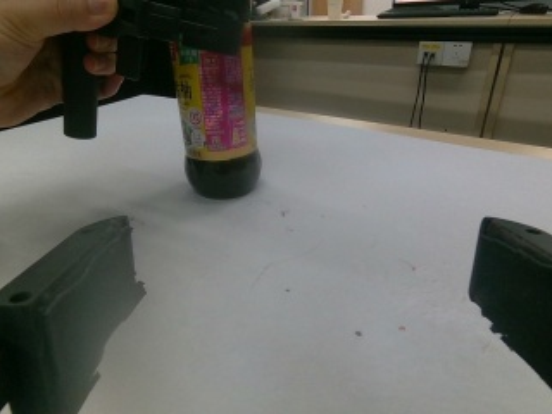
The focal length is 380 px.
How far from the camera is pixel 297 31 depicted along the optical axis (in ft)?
3.96

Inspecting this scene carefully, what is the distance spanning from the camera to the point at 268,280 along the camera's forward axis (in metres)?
0.22

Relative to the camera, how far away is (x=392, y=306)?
0.20m

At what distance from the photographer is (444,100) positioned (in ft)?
4.72

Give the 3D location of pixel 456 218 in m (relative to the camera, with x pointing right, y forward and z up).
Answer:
(0.133, 0.279, -0.008)

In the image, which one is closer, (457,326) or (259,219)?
(457,326)

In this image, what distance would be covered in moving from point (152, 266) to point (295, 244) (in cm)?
9.4

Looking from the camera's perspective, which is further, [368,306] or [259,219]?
[259,219]

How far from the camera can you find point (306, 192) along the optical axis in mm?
321

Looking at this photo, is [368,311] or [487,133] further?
[487,133]

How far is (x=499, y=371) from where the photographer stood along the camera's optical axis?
6.44 inches

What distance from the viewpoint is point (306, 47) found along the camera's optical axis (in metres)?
1.60

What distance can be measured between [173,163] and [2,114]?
0.562 ft

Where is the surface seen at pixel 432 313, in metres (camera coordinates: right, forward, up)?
(0.080, 0.195, -0.055)

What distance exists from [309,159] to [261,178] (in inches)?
2.55

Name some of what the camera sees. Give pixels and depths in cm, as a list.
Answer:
- shiny printed label [218, 104]: 27.6 cm

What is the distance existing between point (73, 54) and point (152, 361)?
21.3cm

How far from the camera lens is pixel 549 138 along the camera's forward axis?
1.33 metres
